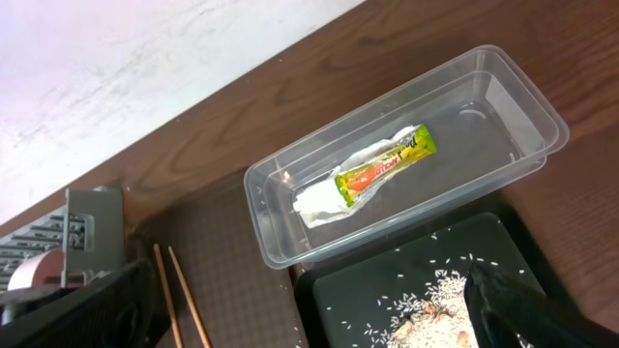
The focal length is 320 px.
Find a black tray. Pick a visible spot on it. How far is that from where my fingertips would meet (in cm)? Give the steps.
Where the fingertips would meet: at (305, 287), depth ≈ 9.5 cm
Black tray: at (482, 231), depth ≈ 36.4 cm
Forward = object depth - fingertip depth = 36.4 - 9.5 = 26.9 cm
Right of the fingertips ≈ 20.5 cm
Down from the fingertips ≈ 3.4 cm
Distance = √(forward² + right² + down²) = √(26.9² + 20.5² + 3.4²) = 34.0 cm
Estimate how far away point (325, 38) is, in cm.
54.3
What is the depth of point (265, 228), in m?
0.376
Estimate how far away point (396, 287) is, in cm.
38.4
